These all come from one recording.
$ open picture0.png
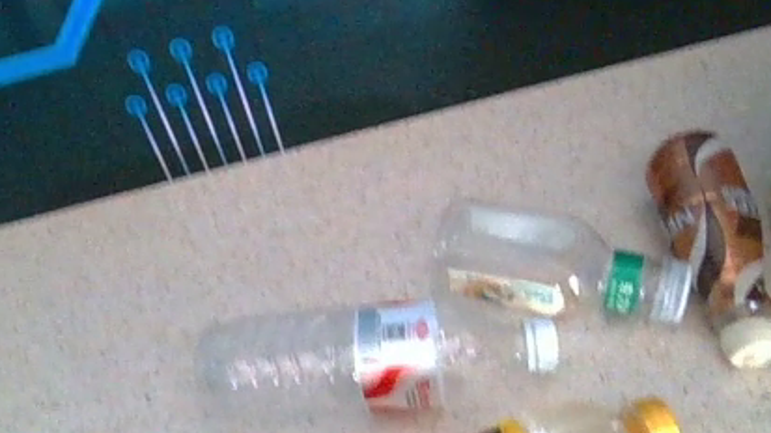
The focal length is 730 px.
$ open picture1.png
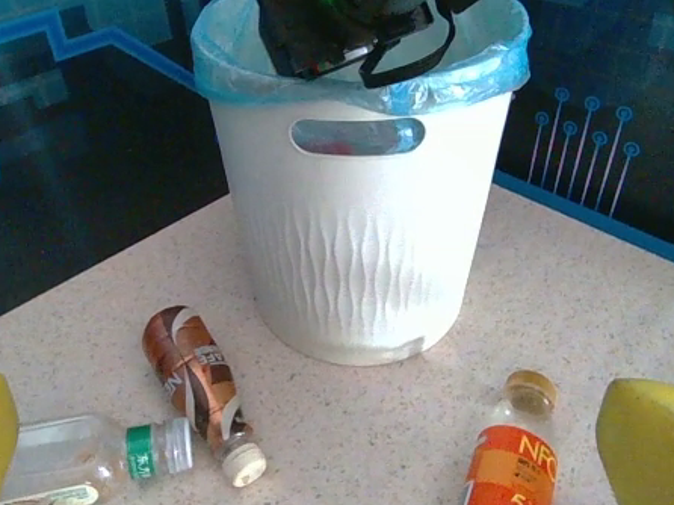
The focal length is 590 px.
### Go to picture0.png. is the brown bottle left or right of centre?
Right

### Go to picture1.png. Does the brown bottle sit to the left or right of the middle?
Left

